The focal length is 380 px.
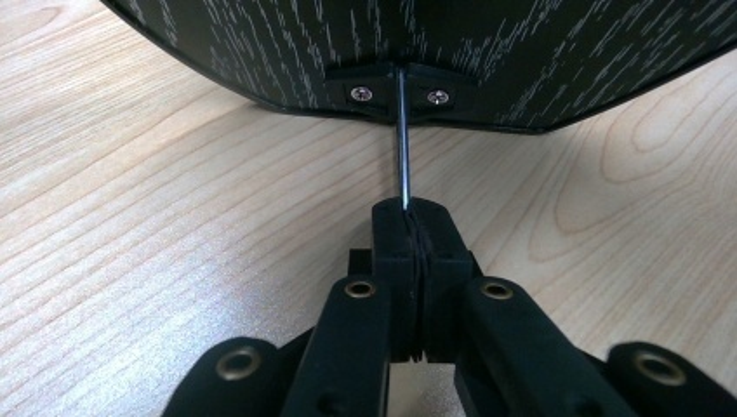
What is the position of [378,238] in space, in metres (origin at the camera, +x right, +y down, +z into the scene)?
(0.002, 0.006, 0.082)

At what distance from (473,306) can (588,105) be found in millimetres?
84

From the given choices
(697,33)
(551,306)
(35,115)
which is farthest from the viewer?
(35,115)

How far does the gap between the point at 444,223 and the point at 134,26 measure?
0.084 m

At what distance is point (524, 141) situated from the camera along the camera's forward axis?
0.138m

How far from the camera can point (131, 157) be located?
12.9 cm

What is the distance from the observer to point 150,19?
9.0 centimetres

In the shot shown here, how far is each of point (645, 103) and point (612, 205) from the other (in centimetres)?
5.8

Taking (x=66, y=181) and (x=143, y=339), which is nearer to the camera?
(x=143, y=339)

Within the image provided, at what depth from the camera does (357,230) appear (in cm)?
11.7

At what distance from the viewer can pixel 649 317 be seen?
0.342ft

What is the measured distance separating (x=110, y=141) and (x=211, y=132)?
35 millimetres

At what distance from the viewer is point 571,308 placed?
105mm

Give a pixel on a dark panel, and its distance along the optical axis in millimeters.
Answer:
(435,52), 95 millimeters

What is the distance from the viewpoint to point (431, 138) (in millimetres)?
137

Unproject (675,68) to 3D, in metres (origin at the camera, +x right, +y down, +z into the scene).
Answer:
(0.077, -0.035, 0.094)

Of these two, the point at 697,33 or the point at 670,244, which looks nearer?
the point at 697,33

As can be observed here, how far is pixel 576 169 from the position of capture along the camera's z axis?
0.132m

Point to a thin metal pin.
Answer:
(402, 138)
